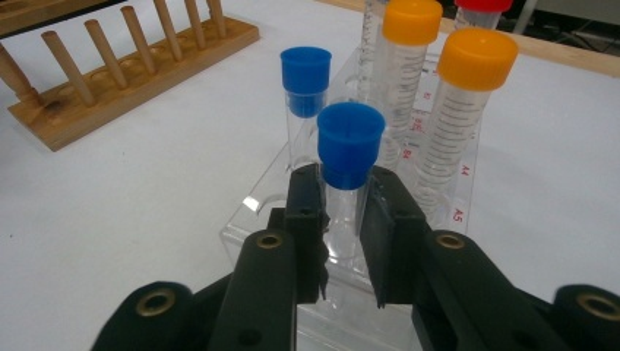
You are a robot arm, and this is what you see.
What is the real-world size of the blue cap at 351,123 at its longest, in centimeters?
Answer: 2 centimeters.
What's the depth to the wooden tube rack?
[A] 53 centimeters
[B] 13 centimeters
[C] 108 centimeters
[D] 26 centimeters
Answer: D
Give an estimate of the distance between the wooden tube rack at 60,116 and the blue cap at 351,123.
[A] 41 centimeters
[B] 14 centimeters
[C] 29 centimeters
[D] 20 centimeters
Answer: C
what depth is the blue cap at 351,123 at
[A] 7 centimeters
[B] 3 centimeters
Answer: A
